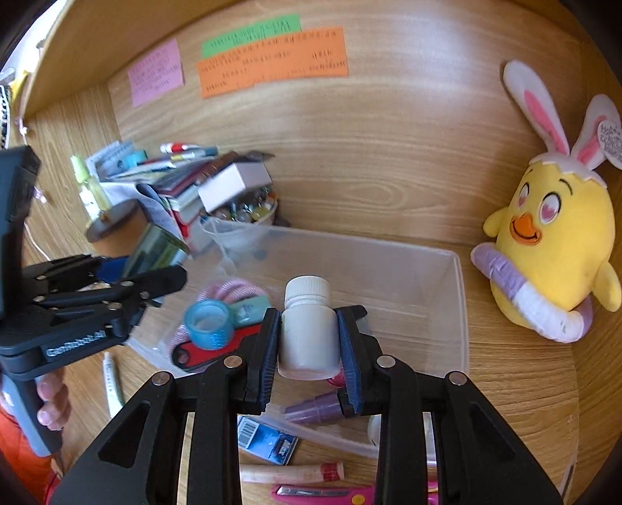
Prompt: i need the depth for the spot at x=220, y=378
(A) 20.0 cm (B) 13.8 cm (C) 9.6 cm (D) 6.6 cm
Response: D

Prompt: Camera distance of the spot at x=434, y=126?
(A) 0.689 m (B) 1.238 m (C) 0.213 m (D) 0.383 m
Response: C

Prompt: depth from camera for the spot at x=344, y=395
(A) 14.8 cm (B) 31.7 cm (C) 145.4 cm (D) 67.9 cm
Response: A

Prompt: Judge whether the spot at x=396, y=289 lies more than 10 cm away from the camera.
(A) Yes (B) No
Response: A

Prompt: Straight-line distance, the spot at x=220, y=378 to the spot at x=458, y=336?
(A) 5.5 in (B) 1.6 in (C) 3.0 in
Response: A

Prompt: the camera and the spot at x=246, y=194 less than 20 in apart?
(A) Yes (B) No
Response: A

